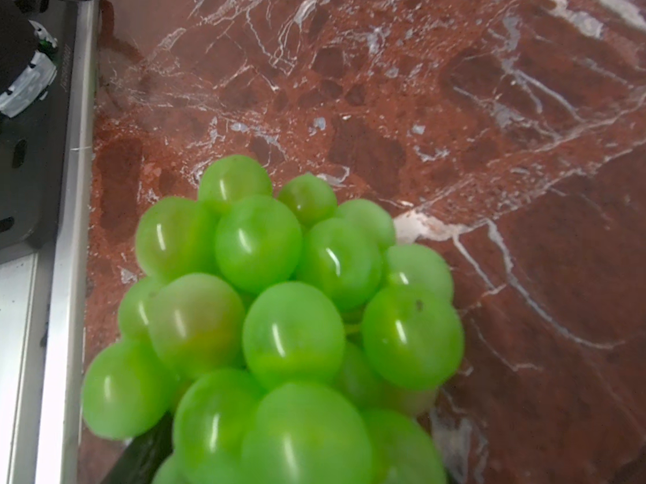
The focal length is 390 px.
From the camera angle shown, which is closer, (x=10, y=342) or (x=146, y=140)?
(x=10, y=342)

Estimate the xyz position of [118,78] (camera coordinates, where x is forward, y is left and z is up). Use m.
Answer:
(0.186, 0.108, 0.080)

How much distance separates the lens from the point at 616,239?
127 millimetres

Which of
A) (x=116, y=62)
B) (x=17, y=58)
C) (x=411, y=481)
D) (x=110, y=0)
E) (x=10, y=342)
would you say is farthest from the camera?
(x=110, y=0)

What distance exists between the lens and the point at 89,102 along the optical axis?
0.593ft

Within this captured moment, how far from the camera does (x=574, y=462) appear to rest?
10.8 centimetres

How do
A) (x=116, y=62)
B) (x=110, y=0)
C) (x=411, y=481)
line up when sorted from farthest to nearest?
(x=110, y=0), (x=116, y=62), (x=411, y=481)

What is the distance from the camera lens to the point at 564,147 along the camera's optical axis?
14.1 cm

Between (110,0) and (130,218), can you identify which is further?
(110,0)

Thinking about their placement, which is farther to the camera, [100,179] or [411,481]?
[100,179]

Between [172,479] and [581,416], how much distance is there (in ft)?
0.329

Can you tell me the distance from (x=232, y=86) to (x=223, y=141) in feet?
0.098

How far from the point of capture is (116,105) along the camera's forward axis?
0.178 metres

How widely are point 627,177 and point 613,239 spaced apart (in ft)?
0.071

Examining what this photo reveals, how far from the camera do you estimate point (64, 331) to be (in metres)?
0.135

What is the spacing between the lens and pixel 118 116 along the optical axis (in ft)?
0.573

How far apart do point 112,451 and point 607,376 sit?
141mm

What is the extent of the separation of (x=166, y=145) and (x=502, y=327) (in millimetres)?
142

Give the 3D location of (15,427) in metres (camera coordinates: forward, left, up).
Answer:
(0.124, 0.104, -0.059)

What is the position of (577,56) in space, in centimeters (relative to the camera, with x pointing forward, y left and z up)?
(15.4, -9.3, 6.5)

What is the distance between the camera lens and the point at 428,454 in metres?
0.071

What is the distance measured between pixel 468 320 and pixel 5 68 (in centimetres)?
21.3

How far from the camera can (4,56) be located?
0.505ft
